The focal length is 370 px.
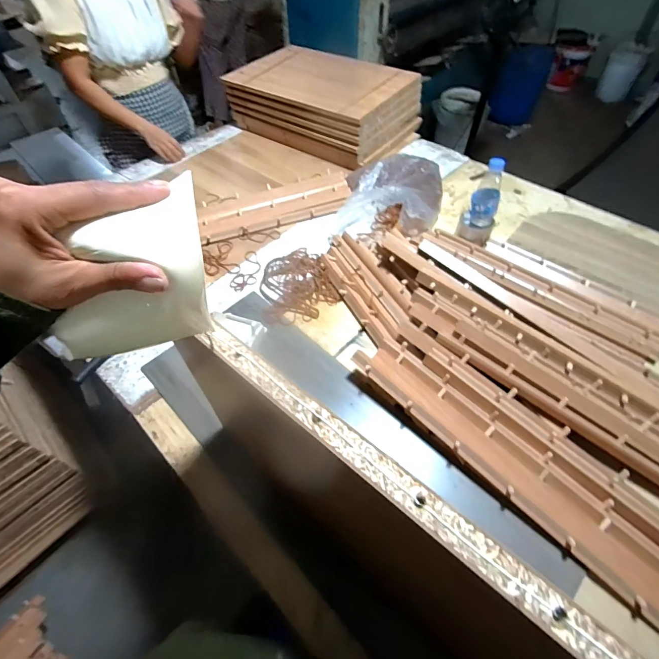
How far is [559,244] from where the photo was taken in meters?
0.914

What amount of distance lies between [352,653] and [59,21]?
1.586m

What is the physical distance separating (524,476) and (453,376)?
18.6 cm

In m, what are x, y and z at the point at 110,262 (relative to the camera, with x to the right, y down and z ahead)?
(-0.127, -0.039, 0.211)

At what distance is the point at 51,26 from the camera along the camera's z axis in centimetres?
98.6

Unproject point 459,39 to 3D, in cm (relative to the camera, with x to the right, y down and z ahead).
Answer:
(74.3, -166.0, 207.4)

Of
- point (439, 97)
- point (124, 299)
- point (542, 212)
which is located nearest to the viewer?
point (124, 299)

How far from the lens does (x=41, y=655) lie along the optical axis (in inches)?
36.94

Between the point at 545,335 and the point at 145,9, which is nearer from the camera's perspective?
the point at 545,335

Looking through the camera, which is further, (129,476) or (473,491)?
(129,476)

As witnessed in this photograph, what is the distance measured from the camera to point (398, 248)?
79.9cm

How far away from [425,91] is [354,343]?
232.3 cm

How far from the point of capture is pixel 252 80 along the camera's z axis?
1219 millimetres

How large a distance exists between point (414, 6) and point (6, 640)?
307.0cm

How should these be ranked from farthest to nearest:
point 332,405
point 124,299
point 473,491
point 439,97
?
1. point 439,97
2. point 332,405
3. point 473,491
4. point 124,299

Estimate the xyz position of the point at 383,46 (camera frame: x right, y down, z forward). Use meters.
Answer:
(0.267, -1.389, 1.775)

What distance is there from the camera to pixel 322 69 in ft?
4.202

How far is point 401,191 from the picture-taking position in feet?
3.041

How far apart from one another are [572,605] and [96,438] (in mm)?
1537

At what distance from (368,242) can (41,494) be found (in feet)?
3.887

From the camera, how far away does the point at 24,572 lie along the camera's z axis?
3.860ft

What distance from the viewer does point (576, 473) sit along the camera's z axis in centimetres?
58.8

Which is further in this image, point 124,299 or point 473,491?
point 473,491
